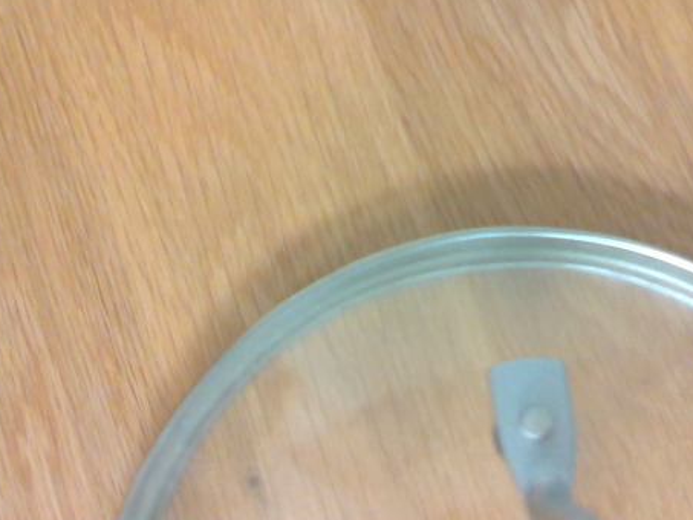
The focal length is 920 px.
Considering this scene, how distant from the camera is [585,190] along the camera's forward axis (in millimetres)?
197

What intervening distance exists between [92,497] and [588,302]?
0.106 m

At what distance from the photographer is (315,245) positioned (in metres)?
0.195

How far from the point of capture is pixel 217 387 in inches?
7.35

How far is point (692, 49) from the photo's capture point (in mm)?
203

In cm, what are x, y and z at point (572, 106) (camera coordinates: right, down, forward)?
(4.9, -3.4, 20.0)

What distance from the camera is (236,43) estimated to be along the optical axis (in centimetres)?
20.3

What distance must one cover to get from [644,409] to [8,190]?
0.138 meters

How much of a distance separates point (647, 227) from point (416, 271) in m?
0.051

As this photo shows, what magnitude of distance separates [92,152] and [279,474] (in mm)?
78

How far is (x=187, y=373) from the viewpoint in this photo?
19.0 cm

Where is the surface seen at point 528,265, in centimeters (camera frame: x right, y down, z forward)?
(3.8, 0.1, 19.1)

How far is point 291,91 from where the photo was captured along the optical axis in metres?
0.201

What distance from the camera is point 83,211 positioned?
19.6 cm

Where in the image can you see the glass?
(537, 433)
